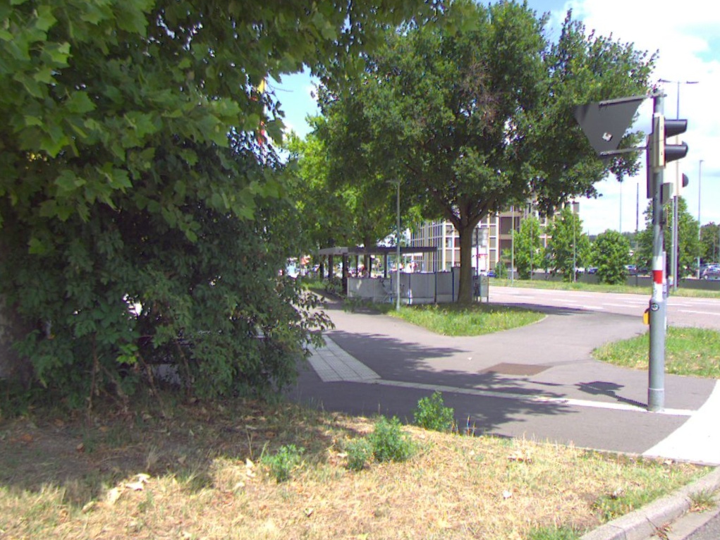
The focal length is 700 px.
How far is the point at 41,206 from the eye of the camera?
459 cm

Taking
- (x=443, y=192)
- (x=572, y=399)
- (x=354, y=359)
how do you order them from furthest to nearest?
1. (x=443, y=192)
2. (x=354, y=359)
3. (x=572, y=399)

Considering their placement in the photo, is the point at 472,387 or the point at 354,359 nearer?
the point at 472,387

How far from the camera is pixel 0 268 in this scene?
5.31 meters

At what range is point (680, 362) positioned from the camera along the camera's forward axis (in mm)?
11443

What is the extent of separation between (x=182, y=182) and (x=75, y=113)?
3.19 feet

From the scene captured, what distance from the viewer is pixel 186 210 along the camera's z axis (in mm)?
5773

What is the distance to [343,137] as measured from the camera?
24897 millimetres

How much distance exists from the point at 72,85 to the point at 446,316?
1866 centimetres

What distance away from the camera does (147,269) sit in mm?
5289

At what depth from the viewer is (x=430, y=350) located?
46.2ft

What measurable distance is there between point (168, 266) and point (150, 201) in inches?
23.1

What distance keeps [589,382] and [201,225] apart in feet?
21.1

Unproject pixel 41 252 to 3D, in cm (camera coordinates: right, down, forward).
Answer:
(-231, -13, 491)

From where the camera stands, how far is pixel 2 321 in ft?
18.5

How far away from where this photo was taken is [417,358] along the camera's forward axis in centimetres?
1277

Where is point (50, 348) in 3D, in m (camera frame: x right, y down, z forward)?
(-2.32, 0.57, 5.08)

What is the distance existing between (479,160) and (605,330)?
6.65 m

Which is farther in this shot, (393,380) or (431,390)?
(393,380)

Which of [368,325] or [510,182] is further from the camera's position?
[510,182]

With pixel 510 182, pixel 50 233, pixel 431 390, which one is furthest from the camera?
pixel 510 182

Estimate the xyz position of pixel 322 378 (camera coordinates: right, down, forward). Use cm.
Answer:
(-59, 161, 1072)

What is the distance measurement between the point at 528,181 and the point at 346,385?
14.2m
